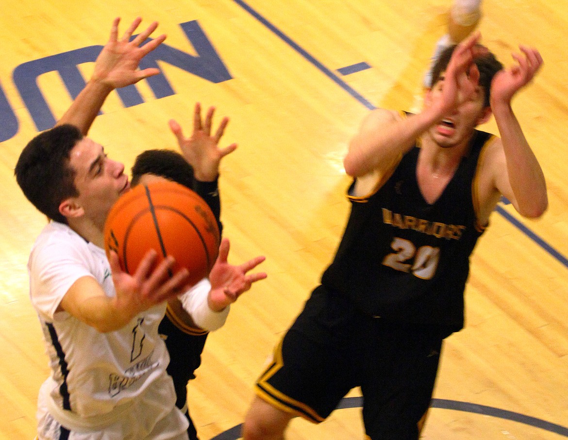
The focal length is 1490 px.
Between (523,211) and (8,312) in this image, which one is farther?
(8,312)

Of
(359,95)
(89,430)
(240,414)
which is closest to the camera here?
(89,430)

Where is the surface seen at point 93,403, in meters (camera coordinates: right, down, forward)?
(-0.69, 0.67, 5.44)

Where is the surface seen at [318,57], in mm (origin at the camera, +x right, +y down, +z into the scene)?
(310, -1449, 13305)

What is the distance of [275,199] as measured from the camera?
421 inches

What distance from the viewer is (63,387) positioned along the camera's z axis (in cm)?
542

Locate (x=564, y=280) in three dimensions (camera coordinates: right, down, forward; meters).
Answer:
(1.94, 0.42, 10.31)

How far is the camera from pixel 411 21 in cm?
1459

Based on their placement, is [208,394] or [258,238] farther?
[258,238]

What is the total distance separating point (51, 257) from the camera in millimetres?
4910

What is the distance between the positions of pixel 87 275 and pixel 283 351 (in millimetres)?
1885

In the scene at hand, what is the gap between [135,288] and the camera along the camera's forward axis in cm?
425

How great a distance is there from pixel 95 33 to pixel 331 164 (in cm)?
276

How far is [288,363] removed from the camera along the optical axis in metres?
6.45

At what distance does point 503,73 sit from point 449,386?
342cm

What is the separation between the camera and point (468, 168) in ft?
20.1

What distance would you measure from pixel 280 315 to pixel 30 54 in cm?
422

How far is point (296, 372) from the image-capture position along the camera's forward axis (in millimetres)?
6402

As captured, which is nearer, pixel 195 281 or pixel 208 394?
pixel 195 281

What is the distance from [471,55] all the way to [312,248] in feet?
15.5

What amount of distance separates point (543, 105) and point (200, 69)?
121 inches

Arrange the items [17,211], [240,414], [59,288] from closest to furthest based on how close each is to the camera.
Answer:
[59,288] → [240,414] → [17,211]

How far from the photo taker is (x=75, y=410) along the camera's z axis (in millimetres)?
5496
